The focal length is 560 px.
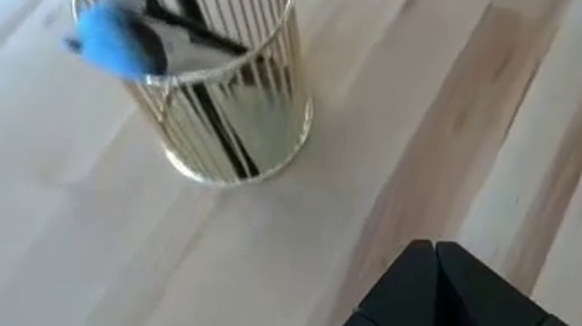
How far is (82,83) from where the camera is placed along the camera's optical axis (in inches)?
12.83

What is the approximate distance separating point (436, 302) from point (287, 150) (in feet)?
0.707

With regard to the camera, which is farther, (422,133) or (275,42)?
(422,133)

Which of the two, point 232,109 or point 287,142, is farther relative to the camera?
point 287,142

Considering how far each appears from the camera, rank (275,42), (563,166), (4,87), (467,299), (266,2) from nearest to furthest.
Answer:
(467,299), (275,42), (266,2), (563,166), (4,87)

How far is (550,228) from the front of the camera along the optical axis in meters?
0.265

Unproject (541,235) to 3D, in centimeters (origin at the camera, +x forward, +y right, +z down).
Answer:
(26.4, 12.6, 3.7)

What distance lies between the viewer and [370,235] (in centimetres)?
27.5

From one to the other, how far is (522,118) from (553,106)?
0.020m

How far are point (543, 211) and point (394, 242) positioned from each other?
3.09 inches

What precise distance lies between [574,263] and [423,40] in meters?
0.148

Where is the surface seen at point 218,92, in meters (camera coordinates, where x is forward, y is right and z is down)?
(0.215, -0.026, -0.026)

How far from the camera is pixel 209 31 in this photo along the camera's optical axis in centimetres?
24.0

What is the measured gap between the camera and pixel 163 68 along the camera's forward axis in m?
0.205

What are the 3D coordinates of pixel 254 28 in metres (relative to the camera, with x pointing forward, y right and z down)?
(0.275, -0.016, -0.064)

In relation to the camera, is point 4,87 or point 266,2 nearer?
point 266,2

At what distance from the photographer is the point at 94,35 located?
0.189 meters

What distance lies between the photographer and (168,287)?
27.7 centimetres

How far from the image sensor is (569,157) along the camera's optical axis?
0.913ft

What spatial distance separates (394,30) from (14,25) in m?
0.214

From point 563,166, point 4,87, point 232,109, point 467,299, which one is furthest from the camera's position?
point 4,87

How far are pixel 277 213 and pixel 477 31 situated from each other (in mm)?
156

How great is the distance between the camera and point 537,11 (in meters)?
0.316
